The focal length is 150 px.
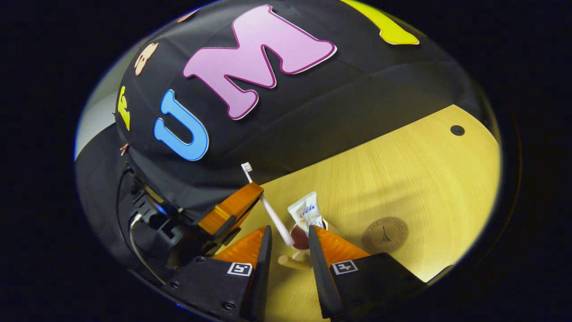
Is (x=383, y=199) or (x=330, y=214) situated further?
(x=330, y=214)

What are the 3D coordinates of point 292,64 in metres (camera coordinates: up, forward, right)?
(0.278, 0.267, 0.015)

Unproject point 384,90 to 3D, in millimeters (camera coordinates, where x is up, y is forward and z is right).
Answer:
(227, 269, 263)

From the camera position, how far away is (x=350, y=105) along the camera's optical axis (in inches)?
12.98

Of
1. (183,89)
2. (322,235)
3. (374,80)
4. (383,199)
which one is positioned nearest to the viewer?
(322,235)

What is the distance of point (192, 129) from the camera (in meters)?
0.448

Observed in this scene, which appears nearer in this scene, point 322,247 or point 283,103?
point 322,247

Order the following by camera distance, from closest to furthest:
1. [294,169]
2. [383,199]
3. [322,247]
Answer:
[322,247], [383,199], [294,169]

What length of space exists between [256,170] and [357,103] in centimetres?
47.3

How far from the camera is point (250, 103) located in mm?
364

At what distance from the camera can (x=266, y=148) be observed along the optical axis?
19.35 inches

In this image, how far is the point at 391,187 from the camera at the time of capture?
23.8cm

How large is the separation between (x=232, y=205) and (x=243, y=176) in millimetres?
453

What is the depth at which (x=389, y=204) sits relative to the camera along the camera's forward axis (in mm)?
214

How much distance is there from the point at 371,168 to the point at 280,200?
322 millimetres

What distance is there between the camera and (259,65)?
276 millimetres

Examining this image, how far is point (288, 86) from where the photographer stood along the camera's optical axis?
1.037ft

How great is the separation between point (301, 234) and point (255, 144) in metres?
0.366

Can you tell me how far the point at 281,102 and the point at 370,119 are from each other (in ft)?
0.862

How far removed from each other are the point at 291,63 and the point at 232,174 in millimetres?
551

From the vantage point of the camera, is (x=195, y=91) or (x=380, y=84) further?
(x=195, y=91)

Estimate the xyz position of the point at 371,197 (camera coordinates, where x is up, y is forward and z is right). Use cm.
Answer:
(-7.8, 26.1, 18.2)

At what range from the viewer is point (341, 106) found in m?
0.338
